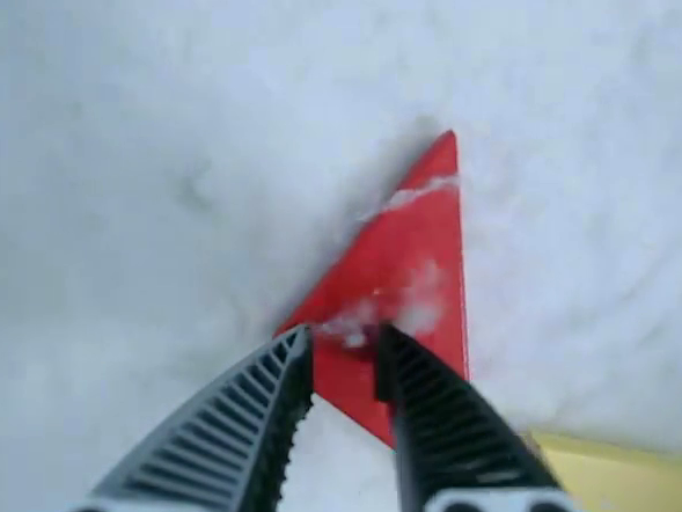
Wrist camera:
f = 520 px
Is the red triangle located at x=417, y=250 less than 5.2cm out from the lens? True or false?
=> false
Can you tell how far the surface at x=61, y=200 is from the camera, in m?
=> about 0.12m
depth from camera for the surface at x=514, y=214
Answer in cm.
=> about 13cm
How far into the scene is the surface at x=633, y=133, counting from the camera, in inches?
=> about 5in
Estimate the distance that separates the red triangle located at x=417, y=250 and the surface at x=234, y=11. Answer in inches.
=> about 3in
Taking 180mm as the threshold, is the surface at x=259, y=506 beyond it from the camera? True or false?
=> false
